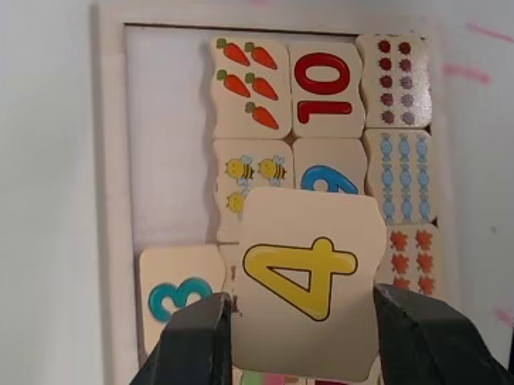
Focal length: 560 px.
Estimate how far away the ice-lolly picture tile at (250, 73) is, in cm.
19.8
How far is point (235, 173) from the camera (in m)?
0.191
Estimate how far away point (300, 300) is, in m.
0.100
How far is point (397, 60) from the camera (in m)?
0.208
